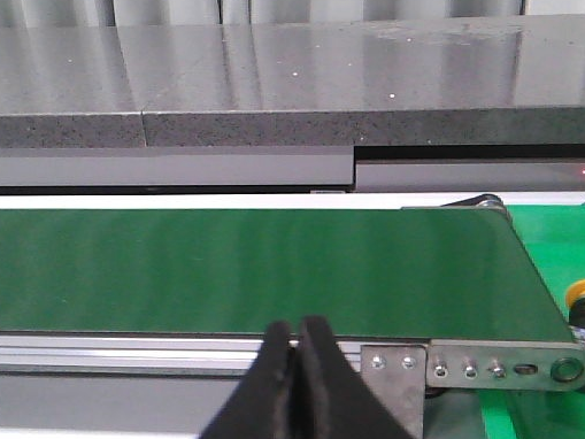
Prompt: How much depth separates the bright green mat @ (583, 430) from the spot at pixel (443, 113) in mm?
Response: 237

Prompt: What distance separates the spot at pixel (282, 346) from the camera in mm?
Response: 100

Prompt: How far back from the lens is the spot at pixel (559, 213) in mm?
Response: 492

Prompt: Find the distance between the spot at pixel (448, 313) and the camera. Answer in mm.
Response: 311

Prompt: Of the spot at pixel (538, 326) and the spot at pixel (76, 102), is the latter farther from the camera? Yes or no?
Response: yes

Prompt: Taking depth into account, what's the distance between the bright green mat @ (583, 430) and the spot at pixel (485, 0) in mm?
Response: 970

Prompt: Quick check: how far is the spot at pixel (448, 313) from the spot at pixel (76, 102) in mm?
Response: 482

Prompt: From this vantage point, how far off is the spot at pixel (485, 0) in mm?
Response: 1097

